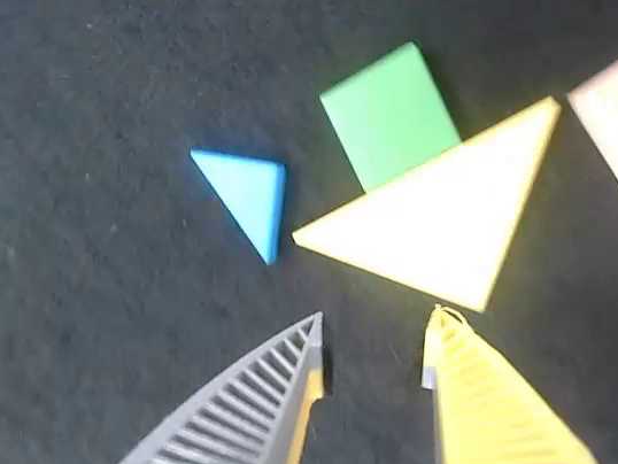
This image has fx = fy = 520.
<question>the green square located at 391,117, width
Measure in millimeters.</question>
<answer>Somewhere near 34 mm.</answer>
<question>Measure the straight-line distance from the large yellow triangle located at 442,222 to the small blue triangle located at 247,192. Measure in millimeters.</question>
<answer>roughly 69 mm</answer>
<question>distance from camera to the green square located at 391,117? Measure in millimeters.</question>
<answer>Approximately 165 mm.</answer>
